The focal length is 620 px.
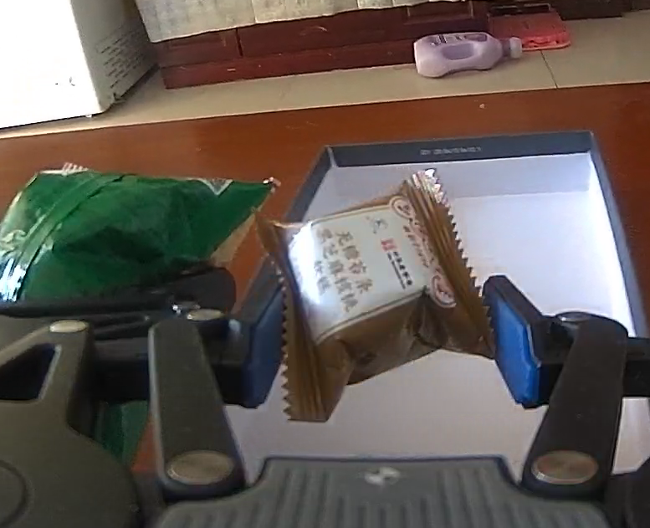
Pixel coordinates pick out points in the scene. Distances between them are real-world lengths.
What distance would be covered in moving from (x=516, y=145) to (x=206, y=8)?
175.5 cm

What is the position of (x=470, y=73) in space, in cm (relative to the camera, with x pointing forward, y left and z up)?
(168.5, -41.9, 54.5)

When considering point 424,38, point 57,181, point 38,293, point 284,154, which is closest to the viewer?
point 38,293

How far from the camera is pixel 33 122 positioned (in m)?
1.994

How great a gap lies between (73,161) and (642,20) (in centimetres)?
203.3

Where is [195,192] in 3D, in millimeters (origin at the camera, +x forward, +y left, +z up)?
(194, 42, 22)

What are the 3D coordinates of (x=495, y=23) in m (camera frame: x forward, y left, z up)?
(1.910, -0.573, 0.802)

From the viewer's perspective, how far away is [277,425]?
24.6 centimetres

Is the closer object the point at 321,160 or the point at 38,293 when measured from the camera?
the point at 38,293

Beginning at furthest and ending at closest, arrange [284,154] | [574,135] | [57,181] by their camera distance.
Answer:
[284,154] > [574,135] > [57,181]

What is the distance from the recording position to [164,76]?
80.66 inches

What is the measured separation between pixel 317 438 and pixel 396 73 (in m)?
1.714

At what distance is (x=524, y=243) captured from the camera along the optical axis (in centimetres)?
31.3

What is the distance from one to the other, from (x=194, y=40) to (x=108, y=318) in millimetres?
1976

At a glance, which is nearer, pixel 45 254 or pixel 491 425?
pixel 45 254

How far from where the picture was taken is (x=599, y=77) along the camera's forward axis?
1522mm

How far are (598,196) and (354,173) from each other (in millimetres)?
145

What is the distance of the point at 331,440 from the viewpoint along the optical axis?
236 mm

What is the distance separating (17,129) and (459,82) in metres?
1.546

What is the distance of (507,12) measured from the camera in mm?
1983

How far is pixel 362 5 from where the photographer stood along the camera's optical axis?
175.3cm

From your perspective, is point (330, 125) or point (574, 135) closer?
point (574, 135)

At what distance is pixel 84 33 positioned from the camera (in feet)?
5.835
